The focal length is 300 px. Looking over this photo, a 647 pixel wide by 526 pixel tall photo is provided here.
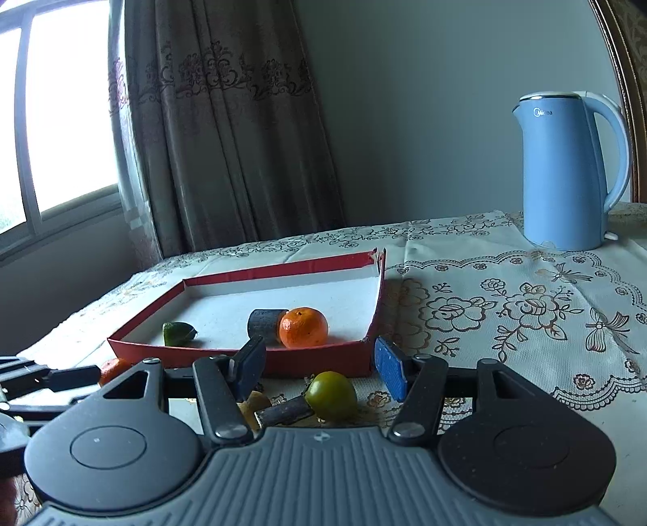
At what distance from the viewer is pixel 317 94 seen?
123.0cm

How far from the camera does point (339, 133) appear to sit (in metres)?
1.252

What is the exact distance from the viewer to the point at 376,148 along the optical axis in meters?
1.162

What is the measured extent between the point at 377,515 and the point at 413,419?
28mm

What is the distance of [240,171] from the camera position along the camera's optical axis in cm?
99.7

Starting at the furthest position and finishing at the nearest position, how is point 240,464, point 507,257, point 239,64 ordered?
point 239,64, point 507,257, point 240,464

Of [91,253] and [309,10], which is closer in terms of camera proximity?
[91,253]

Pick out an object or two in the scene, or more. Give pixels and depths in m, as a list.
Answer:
- kettle (566,174): 0.299 m

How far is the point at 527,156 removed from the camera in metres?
0.362

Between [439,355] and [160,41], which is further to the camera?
[160,41]

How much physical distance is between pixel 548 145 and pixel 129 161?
1.059 meters

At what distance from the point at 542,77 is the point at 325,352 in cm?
103.7

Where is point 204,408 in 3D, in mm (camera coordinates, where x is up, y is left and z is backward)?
(-34, 29, -65)

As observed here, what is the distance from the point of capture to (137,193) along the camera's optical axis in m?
0.805

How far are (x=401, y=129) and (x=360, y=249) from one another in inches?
30.66

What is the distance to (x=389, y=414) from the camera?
181 mm

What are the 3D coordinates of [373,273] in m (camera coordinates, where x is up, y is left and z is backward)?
(-0.004, -0.067, -0.380)

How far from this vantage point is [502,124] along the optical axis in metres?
0.791
